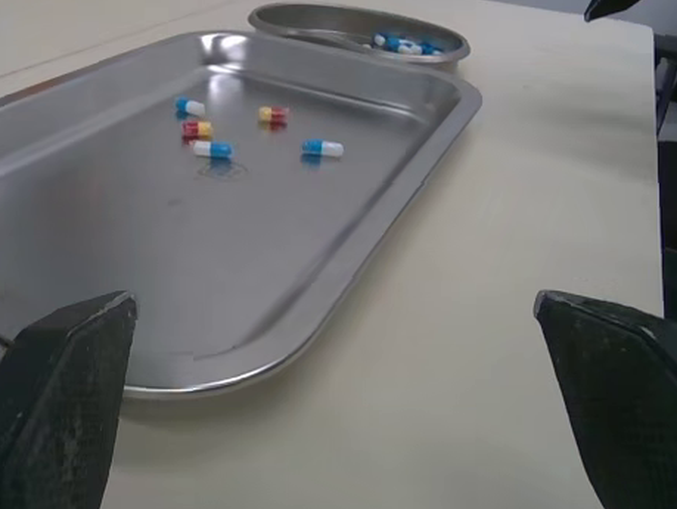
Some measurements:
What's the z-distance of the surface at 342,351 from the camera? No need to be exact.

About 19 cm.

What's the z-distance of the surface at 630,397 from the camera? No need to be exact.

About 8 cm.

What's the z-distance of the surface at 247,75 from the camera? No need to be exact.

About 41 cm.

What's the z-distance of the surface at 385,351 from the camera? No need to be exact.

About 20 cm.

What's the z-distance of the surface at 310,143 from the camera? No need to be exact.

About 31 cm.

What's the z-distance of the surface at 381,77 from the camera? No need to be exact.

About 39 cm.

